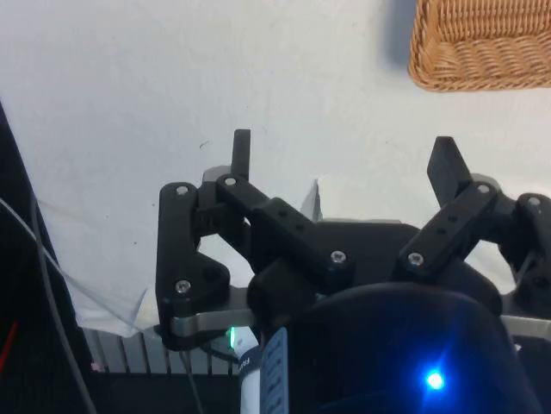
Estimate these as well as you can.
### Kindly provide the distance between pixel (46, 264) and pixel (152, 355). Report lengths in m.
0.297

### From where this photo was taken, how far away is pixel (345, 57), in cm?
56.4

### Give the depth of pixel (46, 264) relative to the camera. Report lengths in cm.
81.2

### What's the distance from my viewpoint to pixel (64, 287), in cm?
85.5

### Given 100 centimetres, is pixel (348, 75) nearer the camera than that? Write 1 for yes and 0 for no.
1

